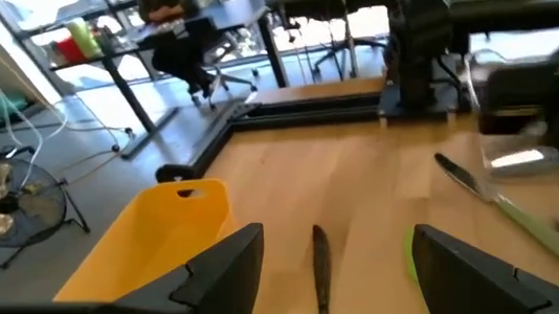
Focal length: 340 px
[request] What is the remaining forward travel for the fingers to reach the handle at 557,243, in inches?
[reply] Around 7.6 inches to go.
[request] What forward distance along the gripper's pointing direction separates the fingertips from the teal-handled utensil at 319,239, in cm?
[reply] 27.3 centimeters from the fingertips.
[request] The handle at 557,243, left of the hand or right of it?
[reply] Confirmed: right.
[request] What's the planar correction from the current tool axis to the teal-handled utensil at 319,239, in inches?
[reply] The gripper should go 0.2 inches to the right and 6.2 inches down.
